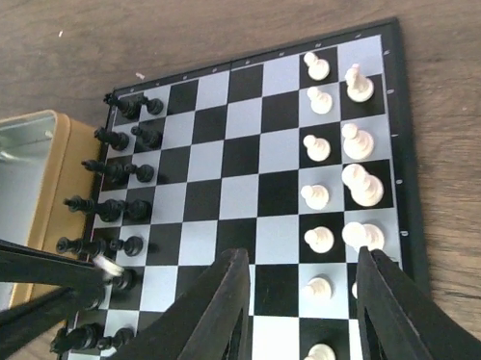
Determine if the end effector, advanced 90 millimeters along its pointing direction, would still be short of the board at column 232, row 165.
yes

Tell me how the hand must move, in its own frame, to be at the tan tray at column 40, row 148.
left: 289 millimeters, down: 115 millimeters, forward: 292 millimeters

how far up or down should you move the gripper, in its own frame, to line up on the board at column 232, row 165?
down: 70 millimeters

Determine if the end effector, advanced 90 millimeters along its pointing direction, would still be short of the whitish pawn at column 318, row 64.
yes

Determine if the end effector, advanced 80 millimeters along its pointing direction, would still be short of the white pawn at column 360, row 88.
yes

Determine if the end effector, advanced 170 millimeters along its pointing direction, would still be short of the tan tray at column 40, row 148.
yes

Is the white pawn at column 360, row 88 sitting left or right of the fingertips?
right

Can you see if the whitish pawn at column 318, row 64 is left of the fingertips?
no

